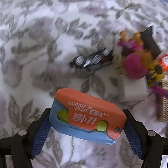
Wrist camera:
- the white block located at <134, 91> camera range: 0.16 m.
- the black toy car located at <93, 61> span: 0.07 m.
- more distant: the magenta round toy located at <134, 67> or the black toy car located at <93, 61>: The black toy car.
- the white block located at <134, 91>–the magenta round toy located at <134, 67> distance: 0.04 m.
